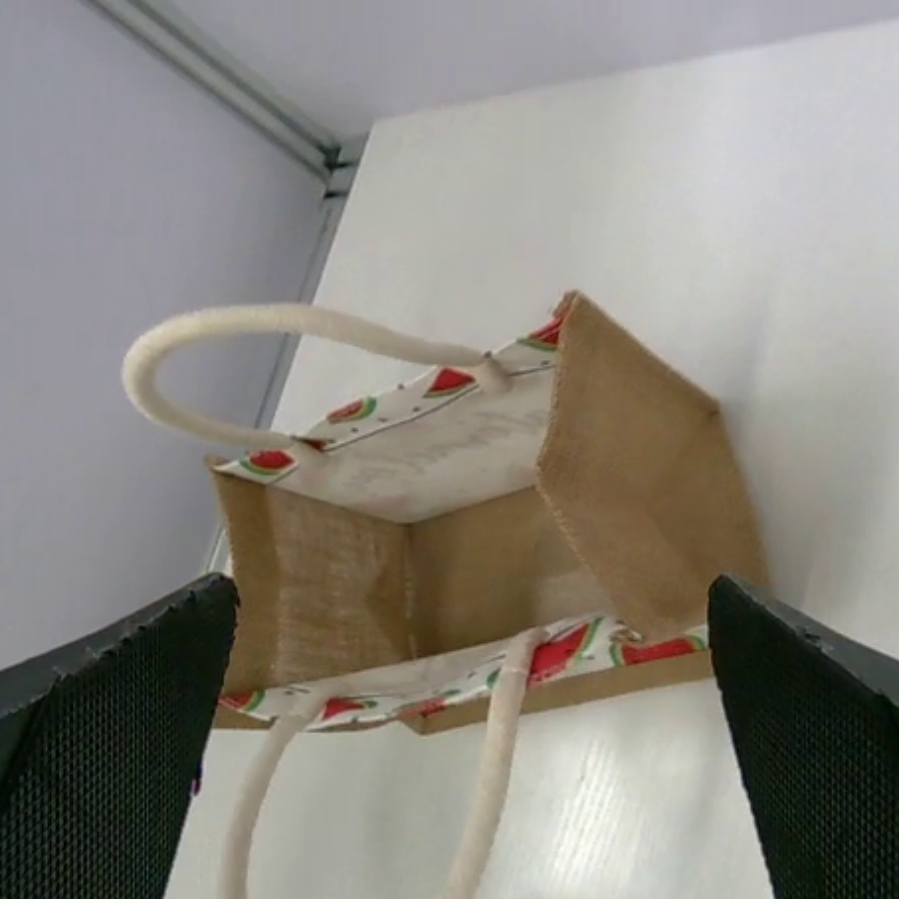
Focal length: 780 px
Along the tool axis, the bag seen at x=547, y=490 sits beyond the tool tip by 8.5 cm.
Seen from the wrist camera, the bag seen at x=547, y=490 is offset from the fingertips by 2.4 cm to the right.
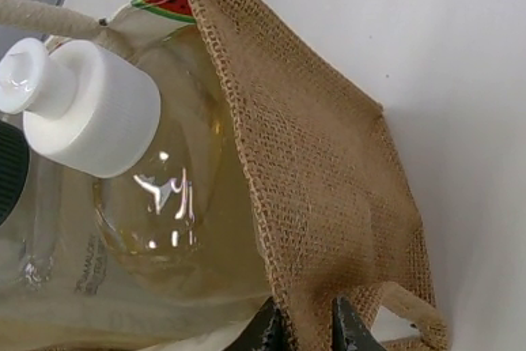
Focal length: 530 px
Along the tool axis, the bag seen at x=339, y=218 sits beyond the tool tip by 2.9 cm.
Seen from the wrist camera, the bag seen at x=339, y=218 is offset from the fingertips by 0.9 cm to the right.
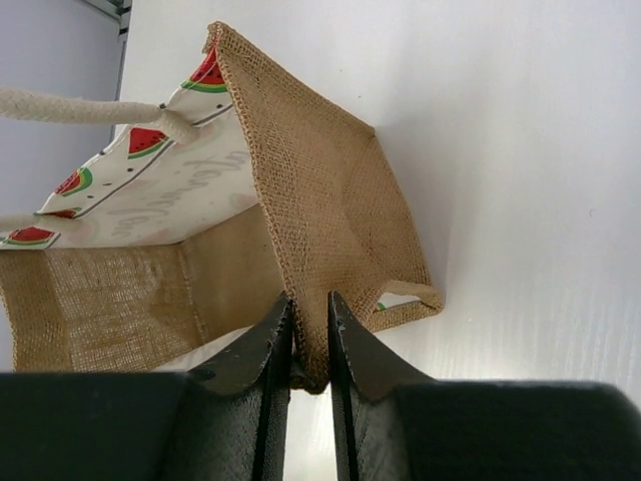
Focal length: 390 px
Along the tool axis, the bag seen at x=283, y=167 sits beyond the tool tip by 3.7 cm.
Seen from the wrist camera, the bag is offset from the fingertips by 1.0 cm to the left.
